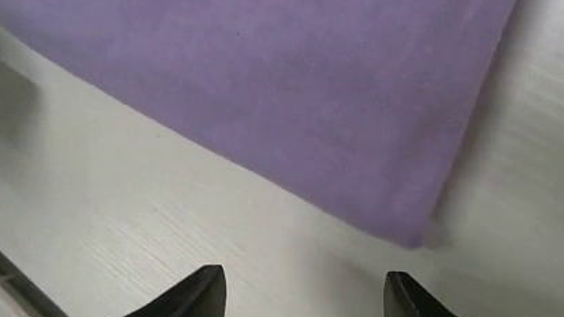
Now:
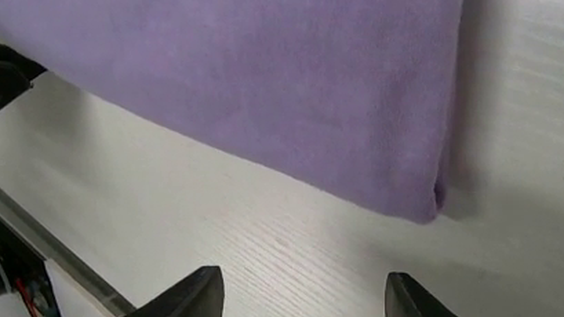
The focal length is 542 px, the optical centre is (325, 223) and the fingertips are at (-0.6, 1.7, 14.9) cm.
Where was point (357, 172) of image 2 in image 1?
[359, 195]
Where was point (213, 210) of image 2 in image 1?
[167, 203]
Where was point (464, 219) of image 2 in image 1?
[436, 250]
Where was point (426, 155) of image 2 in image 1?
[428, 190]
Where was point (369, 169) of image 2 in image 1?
[372, 194]
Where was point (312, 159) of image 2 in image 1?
[313, 175]
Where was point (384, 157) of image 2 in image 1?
[389, 186]
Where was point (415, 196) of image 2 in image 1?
[409, 224]
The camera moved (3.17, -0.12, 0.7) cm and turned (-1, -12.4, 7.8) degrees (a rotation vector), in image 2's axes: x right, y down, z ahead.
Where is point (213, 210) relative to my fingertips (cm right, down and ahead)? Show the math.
Same point in image 1: (167, 203)
Lens distortion: small
Without the rotation = (167, 203) rotated by (1, 12.4, -7.8) degrees = (286, 207)
Shift in x = 286 - 213 = 73 px
Pixels from centre = 286 - 325 = -39 px
Depth = (focal length × move right - pixels from centre × move ahead) / shift = (542 × 3.17 - (-39) × 0.7) / 73 = (1718.14 - (-27.3)) / 73 = 1745.44 / 73 = 23.9 cm
Right of the camera = (x - centre x) × depth / focal length = (213 - 325) × 23.9 / 542 = -4.9 cm
Down from the camera = (y - centre y) × depth / focal length = (210 - 223) × 23.9 / 542 = -0.6 cm
Offset = (right, down, depth) - fingertips = (-4.9, -0.6, 23.9) - (-0.6, 1.7, 14.9) = (-4.3, -2.3, 9.0) cm
Between the fingers? no
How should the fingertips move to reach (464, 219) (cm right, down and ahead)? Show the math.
Same point in image 1: (436, 250)
Lens distortion: small
Without the rotation = (436, 250) rotated by (1, 12.4, -7.8) degrees = (568, 217)
Shift in x = 568 - 464 = 104 px
Pixels from centre = 568 - 325 = 243 px
Depth = (focal length × move right - pixels from centre × move ahead) / shift = (542 × 3.17 - 243 × 0.7) / 104 = (1718.14 - 170.1) / 104 = 1548.04 / 104 = 14.9 cm
Right of the camera = (x - centre x) × depth / focal length = (464 - 325) × 14.9 / 542 = 3.8 cm
Down from the camera = (y - centre y) × depth / focal length = (219 - 223) × 14.9 / 542 = -0.1 cm
Offset = (right, down, depth) - fingertips = (3.8, -0.1, 14.9) - (-0.6, 1.7, 14.9) = (4.4, -1.8, 0.0) cm
Between the fingers? maybe
